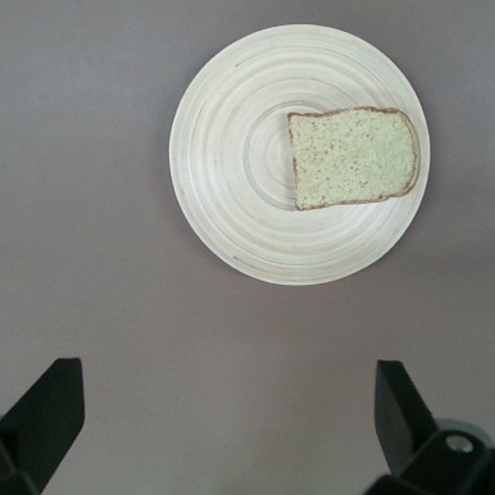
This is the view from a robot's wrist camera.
Not the length, the width: how wide is the bread located at (x=354, y=154)? (Unit: cm)
Approximately 14.1 cm.
Can I get the width of the plate? (Unit: cm)
Looks like 30.4 cm.
From this vantage point, how far off is the plate? (Unit: cm)
Looks like 61.0 cm.
Say the depth of the bread located at (x=354, y=154). (Unit: cm)
I'd estimate 57.7 cm.
